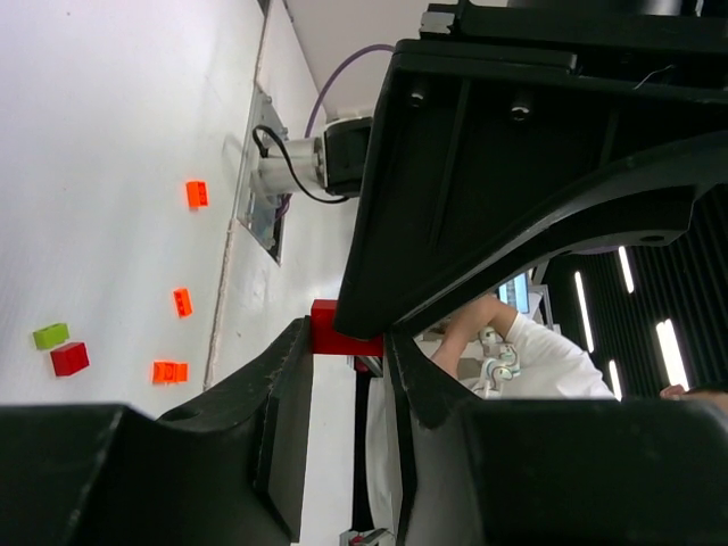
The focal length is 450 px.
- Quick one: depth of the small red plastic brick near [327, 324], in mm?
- Roughly 141 mm.
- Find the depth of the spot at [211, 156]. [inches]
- 18.1 in.
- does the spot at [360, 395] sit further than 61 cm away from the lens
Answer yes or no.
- yes
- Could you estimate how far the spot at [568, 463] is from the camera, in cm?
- The camera is 3.1 cm from the spot at [568, 463].
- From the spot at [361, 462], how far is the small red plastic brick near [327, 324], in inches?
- Approximately 37.0 in.
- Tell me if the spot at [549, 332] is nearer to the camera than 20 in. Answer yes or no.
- no
